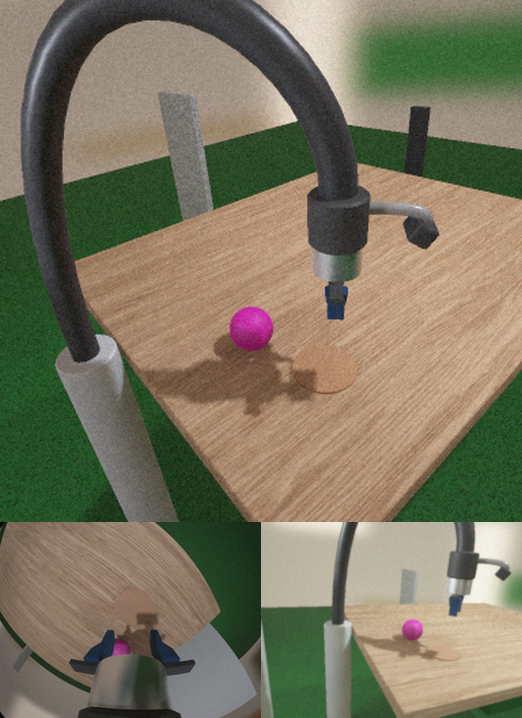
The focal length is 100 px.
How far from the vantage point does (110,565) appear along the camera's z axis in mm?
184

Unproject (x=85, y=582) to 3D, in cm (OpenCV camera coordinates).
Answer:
(-10.3, -8.6, 20.4)

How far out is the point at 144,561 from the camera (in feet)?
0.580

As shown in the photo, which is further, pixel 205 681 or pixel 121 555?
pixel 205 681

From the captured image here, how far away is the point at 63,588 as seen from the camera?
0.212 m

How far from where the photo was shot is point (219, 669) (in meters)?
0.342

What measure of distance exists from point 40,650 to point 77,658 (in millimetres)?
275

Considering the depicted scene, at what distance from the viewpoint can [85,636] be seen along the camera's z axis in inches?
11.42

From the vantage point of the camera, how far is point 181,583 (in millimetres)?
194

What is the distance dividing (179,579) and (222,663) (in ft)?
1.722

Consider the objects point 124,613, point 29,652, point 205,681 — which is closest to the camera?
point 124,613

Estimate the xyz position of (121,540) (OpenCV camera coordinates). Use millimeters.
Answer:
(-20, -157, 156)

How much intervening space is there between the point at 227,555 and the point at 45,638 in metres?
1.994

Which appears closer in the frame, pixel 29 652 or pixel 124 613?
pixel 124 613

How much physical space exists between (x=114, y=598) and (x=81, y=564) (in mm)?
112

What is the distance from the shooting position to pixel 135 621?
0.245 meters

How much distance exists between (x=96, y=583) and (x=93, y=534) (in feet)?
0.371

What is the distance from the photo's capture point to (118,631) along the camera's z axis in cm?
27.0

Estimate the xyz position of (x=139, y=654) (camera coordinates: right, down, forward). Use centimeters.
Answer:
(2.9, 11.1, 31.4)

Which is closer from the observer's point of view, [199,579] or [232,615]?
[199,579]

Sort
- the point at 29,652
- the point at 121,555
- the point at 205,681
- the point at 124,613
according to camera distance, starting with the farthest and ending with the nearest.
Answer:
the point at 29,652, the point at 205,681, the point at 124,613, the point at 121,555

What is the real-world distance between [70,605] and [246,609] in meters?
2.663

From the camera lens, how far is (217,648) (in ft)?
1.369
